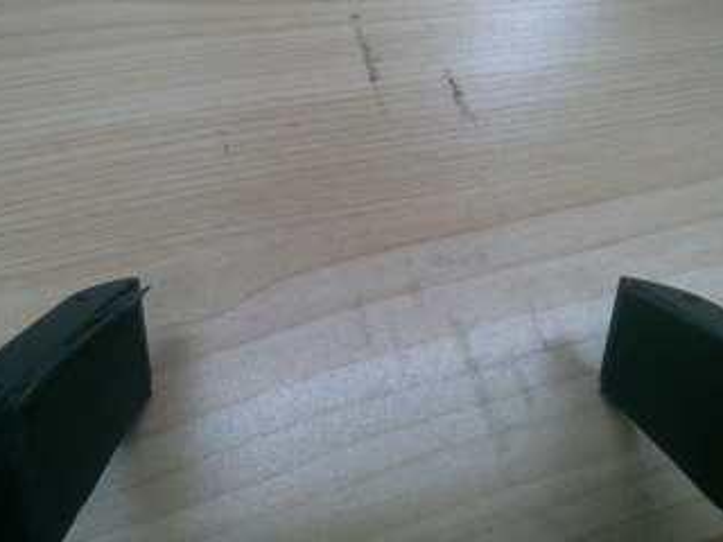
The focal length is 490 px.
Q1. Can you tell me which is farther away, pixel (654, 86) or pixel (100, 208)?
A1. The more distant is pixel (654, 86).

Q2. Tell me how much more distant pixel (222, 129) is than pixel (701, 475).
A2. Close to 5.3 cm.

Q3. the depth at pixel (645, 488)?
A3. Depth: 9.9 cm.

